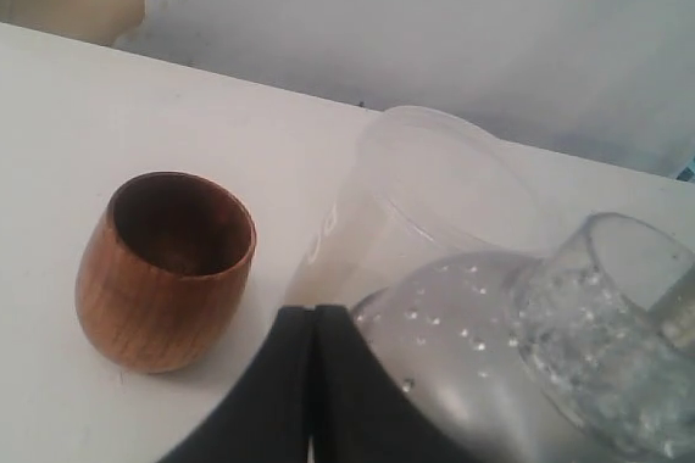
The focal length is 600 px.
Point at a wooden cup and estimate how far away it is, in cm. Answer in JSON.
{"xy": [178, 238], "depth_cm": 30.1}
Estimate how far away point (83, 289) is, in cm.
26.3
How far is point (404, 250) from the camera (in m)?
0.242
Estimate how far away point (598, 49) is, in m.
0.656
